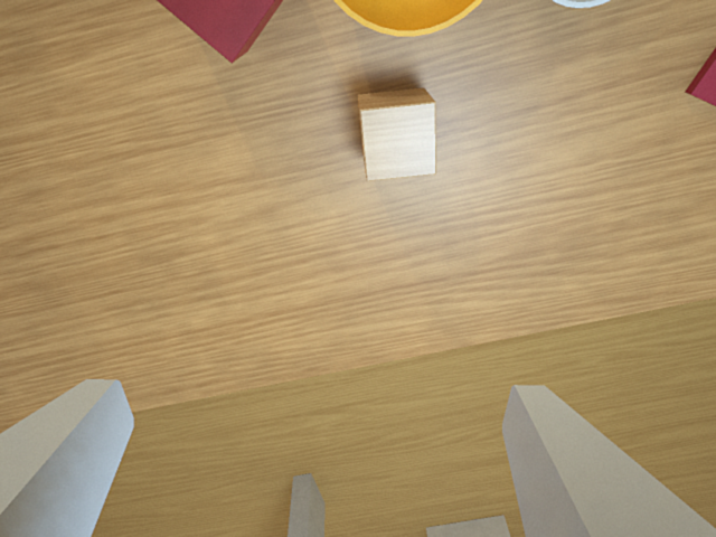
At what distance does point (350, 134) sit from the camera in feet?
1.145

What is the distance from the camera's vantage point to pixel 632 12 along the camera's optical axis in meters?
0.313

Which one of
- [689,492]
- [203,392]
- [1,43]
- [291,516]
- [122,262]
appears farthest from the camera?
[689,492]

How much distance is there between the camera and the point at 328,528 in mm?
1827

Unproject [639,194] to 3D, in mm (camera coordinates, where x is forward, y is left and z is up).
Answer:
(382, -229, 61)

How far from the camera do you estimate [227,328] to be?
44.0cm

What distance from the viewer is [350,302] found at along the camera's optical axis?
42.9 centimetres

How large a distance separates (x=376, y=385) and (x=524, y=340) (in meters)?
0.457

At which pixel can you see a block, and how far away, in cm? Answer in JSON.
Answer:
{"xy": [398, 133], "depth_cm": 30.2}

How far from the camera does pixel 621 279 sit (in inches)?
16.73

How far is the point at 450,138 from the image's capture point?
353 mm

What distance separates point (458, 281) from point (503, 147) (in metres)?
0.124

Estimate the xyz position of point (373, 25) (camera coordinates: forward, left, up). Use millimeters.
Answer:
(274, -9, 143)

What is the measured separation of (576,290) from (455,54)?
0.786ft

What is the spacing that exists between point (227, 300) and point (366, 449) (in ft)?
4.297

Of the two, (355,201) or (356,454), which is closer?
(355,201)

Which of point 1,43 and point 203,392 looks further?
point 203,392

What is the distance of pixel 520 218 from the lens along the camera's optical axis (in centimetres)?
39.0
